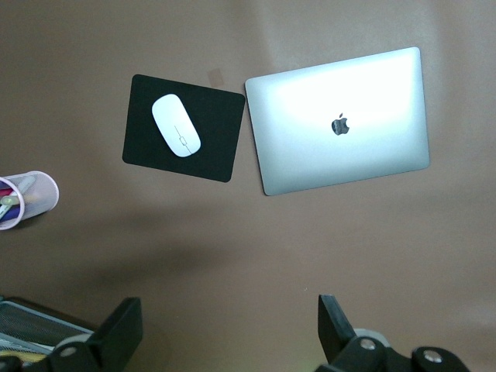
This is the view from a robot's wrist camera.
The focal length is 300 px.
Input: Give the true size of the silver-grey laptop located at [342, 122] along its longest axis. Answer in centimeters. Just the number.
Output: 30.0
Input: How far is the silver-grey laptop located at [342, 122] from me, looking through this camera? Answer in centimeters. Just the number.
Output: 52.7
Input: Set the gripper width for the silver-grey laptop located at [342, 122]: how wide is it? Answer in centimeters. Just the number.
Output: 20.7
